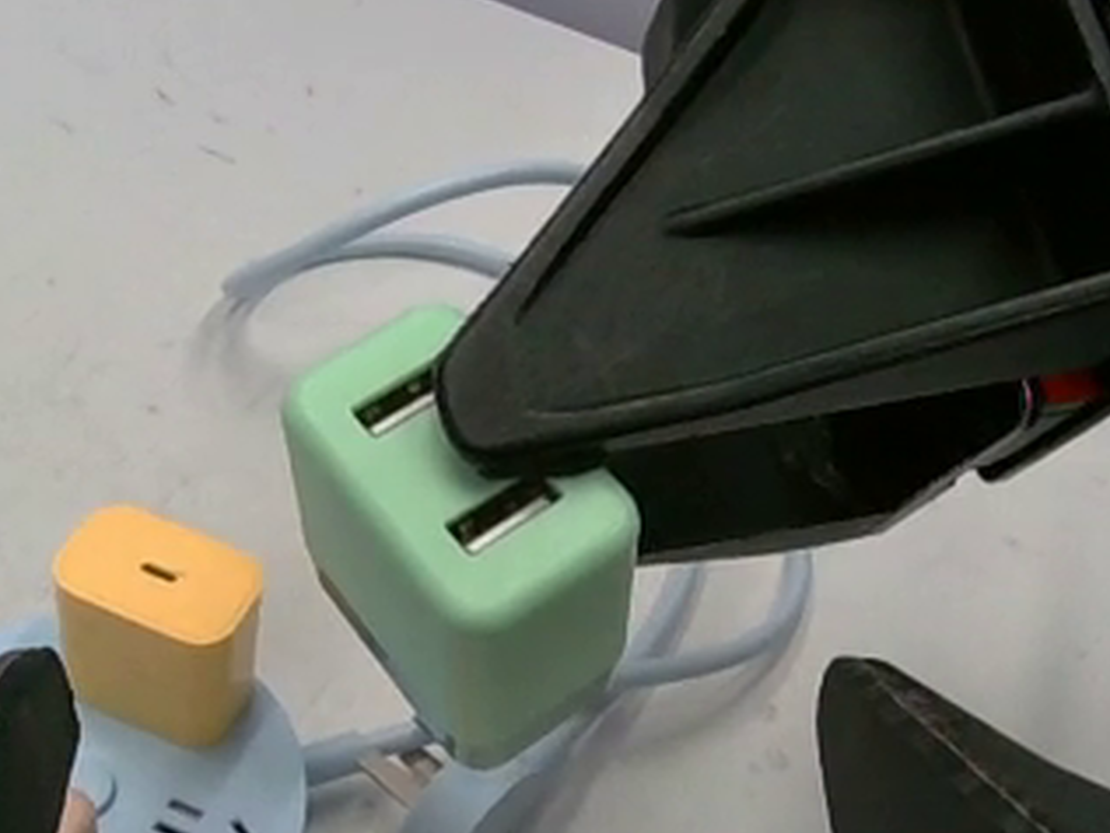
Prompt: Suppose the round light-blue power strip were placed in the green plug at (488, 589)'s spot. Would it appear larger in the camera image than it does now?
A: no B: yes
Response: B: yes

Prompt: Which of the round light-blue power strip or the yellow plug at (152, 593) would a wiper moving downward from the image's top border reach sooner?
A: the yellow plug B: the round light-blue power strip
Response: A: the yellow plug

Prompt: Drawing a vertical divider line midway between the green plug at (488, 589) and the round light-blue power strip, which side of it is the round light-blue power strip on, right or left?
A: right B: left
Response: B: left

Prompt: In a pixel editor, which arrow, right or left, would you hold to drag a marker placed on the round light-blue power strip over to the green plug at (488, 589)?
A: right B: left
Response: A: right

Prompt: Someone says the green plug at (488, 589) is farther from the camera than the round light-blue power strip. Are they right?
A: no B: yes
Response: A: no

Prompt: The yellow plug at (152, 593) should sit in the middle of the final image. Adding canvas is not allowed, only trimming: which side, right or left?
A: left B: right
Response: B: right

